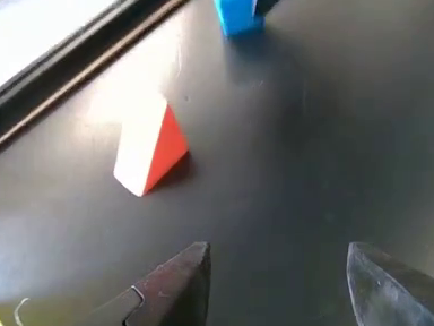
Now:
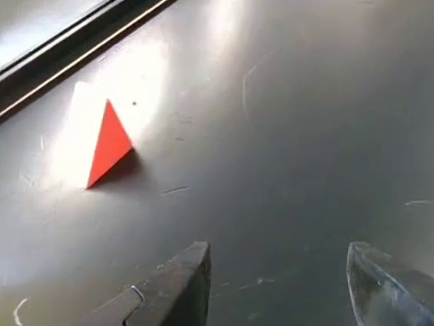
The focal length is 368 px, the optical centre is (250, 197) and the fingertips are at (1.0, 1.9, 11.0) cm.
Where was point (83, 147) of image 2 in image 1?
[141, 154]
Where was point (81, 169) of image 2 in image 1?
[139, 176]
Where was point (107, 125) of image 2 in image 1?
[166, 130]
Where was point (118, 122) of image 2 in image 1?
[176, 127]
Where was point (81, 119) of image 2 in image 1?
[139, 126]
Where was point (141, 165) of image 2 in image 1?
[196, 168]
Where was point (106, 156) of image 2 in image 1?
[163, 161]
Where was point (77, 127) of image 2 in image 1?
[134, 135]
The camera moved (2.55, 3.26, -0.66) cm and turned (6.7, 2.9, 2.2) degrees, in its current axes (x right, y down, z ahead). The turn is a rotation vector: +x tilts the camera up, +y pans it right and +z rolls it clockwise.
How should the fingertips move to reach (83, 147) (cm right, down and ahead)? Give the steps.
Same point in image 1: (141, 154)
Lens distortion: small
With the camera's turn undone = (141, 154) rotated by (-6.7, -2.9, -2.2) degrees = (120, 201)
Parallax in y = 201 - 147 = 54 px
Pixels from centre = 201 - 197 = 4 px
Depth = (focal length · move down - pixels from centre · move ahead) / parallax = (368 · 3.26 - 4 · (-0.66)) / 54 = (1199.68 - (-2.64)) / 54 = 1202.32 / 54 = 22.3 cm
Right of the camera = (x - centre x) · depth / focal length = (83 - 250) · 22.3 / 368 = -10.1 cm
Down from the camera = (y - centre y) · depth / focal length = (147 - 197) · 22.3 / 368 = -3.0 cm
From the fingertips = (right, down, depth) - fingertips = (-10.1, -3.0, 22.3) - (1.0, 1.9, 11.0) = (-11.1, -4.9, 11.3) cm
Would closing now pinch that exact spot? no
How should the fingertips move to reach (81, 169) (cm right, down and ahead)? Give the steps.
Same point in image 1: (139, 176)
Lens distortion: small
With the camera's turn undone = (139, 176) rotated by (-6.7, -2.9, -2.2) degrees = (118, 224)
Parallax in y = 224 - 169 = 55 px
Pixels from centre = 224 - 197 = 27 px
Depth = (focal length · move down - pixels from centre · move ahead) / parallax = (368 · 3.26 - 27 · (-0.66)) / 55 = (1199.68 - (-17.82)) / 55 = 1217.5 / 55 = 22.1 cm
Right of the camera = (x - centre x) · depth / focal length = (81 - 250) · 22.1 / 368 = -10.1 cm
Down from the camera = (y - centre y) · depth / focal length = (169 - 197) · 22.1 / 368 = -1.7 cm
From the fingertips = (right, down, depth) - fingertips = (-10.1, -1.7, 22.1) - (1.0, 1.9, 11.0) = (-11.1, -3.6, 11.1) cm
Would closing now pinch that exact spot? no
